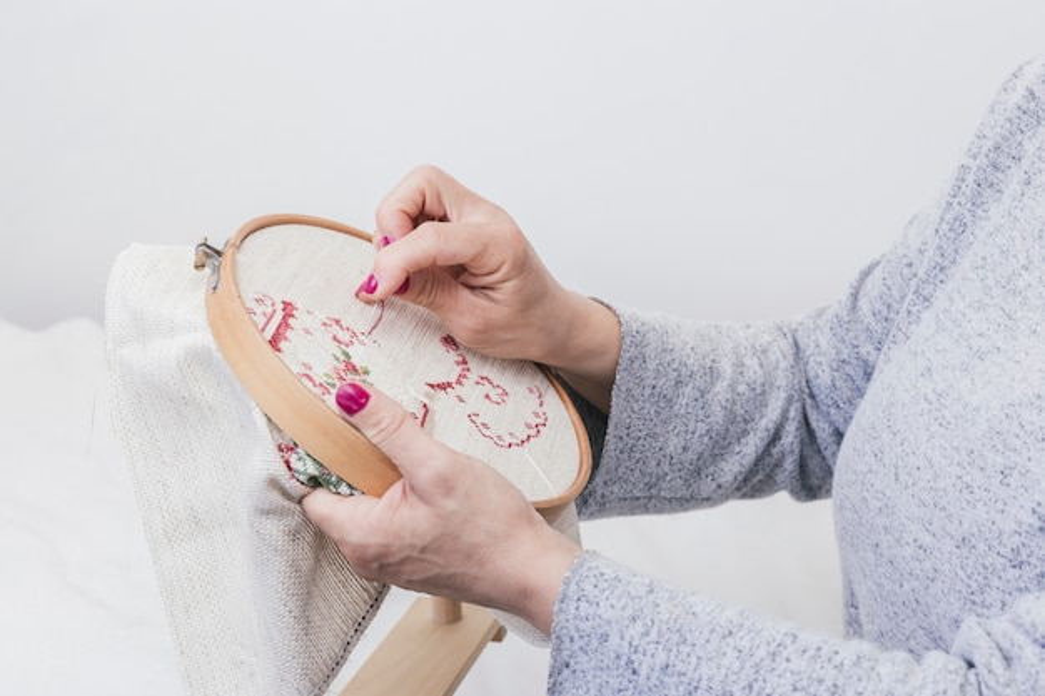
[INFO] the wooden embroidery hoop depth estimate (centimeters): 89.6
